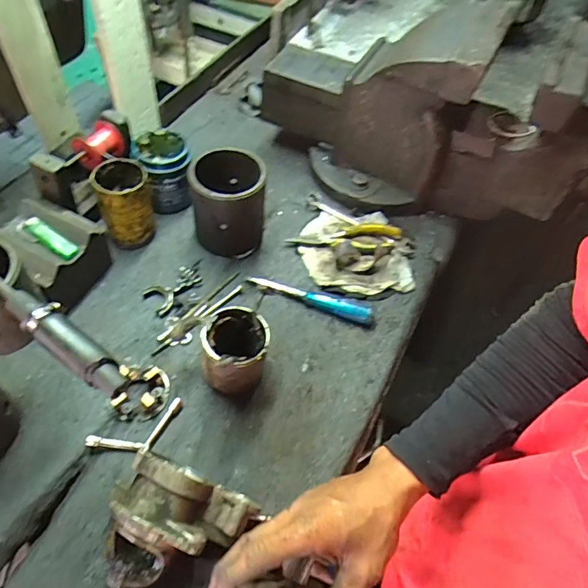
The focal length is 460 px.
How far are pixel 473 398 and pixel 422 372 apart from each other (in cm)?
127.8

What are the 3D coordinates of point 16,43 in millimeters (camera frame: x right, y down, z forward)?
(-626, -558, 1032)

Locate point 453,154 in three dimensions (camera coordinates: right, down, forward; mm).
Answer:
(247, -215, 751)

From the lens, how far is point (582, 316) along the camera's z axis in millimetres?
372

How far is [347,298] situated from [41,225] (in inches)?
17.67

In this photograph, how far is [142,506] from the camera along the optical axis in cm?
43.4

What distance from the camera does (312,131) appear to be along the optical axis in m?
0.842

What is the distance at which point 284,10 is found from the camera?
1.069 meters

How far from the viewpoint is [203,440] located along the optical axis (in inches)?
22.21

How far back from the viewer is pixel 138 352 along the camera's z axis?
619 mm

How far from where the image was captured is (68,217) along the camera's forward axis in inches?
24.95

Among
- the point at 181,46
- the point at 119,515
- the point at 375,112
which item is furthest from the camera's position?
the point at 181,46

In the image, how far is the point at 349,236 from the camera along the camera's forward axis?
2.518 ft

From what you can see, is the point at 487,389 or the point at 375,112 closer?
the point at 487,389

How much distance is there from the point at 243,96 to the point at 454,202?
512 millimetres

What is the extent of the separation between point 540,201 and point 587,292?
0.422 m

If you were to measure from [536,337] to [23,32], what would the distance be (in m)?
1.192

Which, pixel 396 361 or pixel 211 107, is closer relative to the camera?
pixel 396 361

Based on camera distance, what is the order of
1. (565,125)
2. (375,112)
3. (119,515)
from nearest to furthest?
(119,515), (565,125), (375,112)

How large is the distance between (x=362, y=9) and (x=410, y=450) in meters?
1.242

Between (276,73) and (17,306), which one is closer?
(17,306)

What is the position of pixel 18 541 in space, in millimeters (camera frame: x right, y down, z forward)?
(-311, 279, 480)

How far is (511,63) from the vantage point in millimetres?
1112
